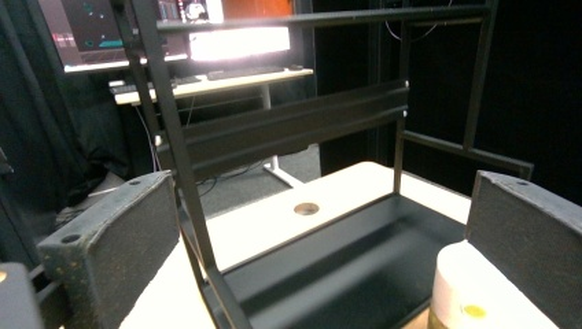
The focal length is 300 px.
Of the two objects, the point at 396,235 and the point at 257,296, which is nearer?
the point at 257,296

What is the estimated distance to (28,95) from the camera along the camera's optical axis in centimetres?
149.9

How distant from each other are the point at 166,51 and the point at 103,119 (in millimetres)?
523

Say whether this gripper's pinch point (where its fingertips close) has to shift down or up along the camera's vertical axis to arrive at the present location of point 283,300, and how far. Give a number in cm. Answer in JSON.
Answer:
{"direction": "down", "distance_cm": 12.3}

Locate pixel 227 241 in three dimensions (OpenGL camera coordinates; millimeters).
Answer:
(-88, -106, -410)

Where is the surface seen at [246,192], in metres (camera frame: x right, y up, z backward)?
(-0.276, -0.170, -1.842)

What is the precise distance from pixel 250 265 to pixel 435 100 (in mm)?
1156

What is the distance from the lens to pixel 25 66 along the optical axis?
1452mm

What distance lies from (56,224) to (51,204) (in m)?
0.111

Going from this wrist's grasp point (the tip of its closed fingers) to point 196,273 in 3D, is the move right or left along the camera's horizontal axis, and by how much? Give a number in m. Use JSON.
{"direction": "left", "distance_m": 0.110}

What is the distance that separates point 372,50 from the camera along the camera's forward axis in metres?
1.391

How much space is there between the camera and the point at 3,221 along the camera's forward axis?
1.056 m

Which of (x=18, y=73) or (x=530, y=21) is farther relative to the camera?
(x=18, y=73)

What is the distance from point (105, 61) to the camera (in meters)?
1.448

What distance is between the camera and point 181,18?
1.580 meters

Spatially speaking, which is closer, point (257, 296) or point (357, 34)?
point (257, 296)

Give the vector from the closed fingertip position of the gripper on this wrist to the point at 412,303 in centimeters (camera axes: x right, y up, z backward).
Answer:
(10.1, -11.9, -15.6)

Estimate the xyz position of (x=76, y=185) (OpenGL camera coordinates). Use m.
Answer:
(-1.253, -0.120, -1.724)

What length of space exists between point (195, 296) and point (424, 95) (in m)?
1.240

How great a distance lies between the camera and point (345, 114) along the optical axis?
391 mm

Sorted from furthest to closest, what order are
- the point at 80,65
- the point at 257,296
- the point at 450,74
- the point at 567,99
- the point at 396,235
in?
the point at 80,65, the point at 450,74, the point at 567,99, the point at 396,235, the point at 257,296

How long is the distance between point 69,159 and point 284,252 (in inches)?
70.93

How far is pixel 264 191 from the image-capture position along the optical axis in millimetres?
1850

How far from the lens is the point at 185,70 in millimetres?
1726

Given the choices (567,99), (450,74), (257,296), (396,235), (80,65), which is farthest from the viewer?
(80,65)

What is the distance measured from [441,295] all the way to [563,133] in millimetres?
1000

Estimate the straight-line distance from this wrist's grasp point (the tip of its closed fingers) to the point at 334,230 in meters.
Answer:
0.281
